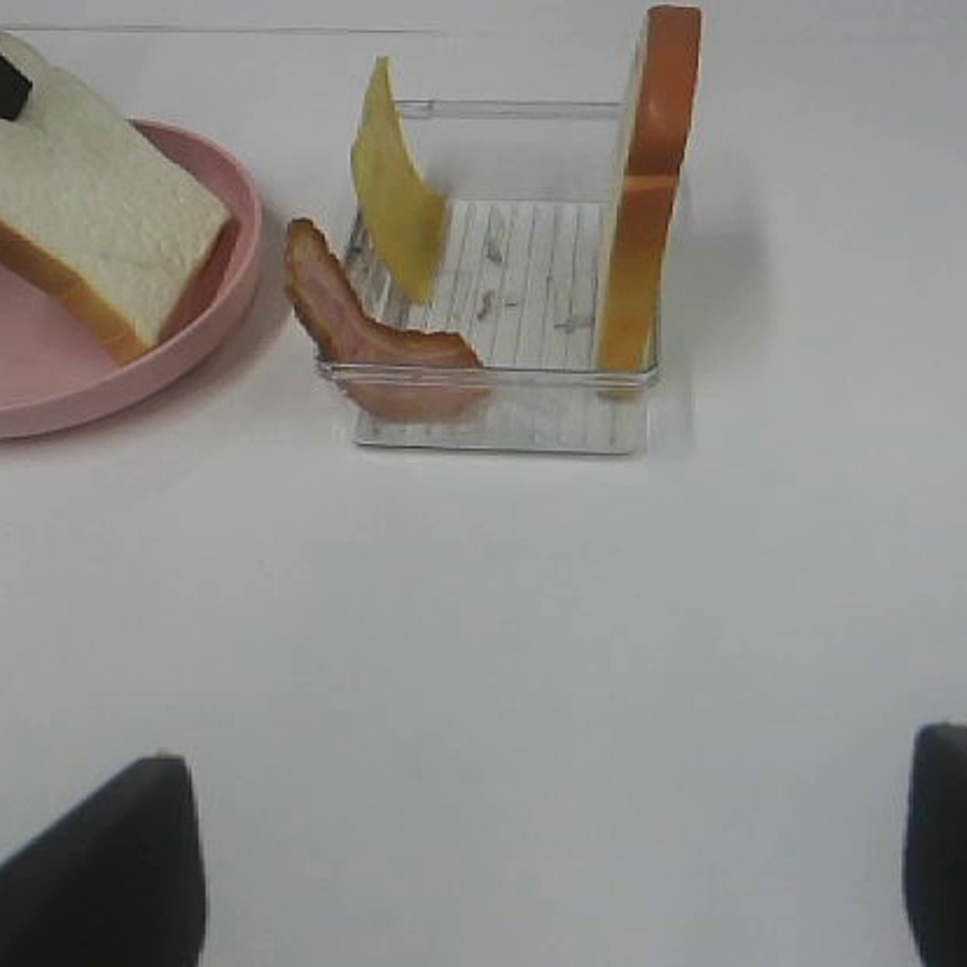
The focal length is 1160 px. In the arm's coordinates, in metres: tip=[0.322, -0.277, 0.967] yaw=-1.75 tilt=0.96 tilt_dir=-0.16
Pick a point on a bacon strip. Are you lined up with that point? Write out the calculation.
Bacon strip: pixel (318, 290)
Spot straight below the gripper: below the picture
Gap right in the picture ≈ -0.081 m
Gap up in the picture ≈ 0.277 m
Picture right, in the arm's axes = (cos(yaw), sin(yaw)) = (cos(-1.75), sin(-1.75)) = (-0.178, -0.984)
Picture up, in the arm's axes = (-sin(yaw), cos(yaw)) = (0.984, -0.178)
Move = gap right × picture right + gap up × picture up = -0.081 × (-0.178, -0.984) + 0.277 × (0.984, -0.178) = (0.287, 0.030) m
Goal = tip + move = (0.322, -0.277) + (0.287, 0.030) = (0.609, -0.247) m
Length of the move = √(0.287² + 0.030²) = 0.289 m
Lined up (within 0.02 m)? 0.289 ≥ 0.02, so no
